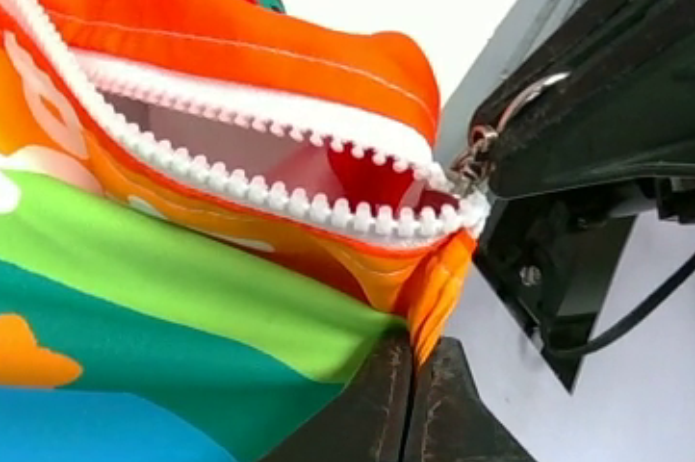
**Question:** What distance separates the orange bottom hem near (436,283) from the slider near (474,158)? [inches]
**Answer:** 1 in.

